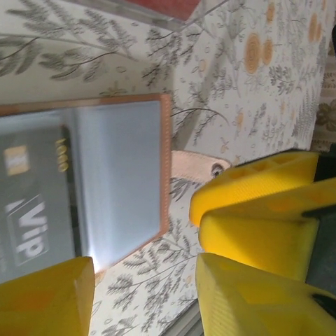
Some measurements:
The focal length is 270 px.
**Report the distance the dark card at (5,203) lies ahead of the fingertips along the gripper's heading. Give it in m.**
0.024

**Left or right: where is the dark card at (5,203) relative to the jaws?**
left

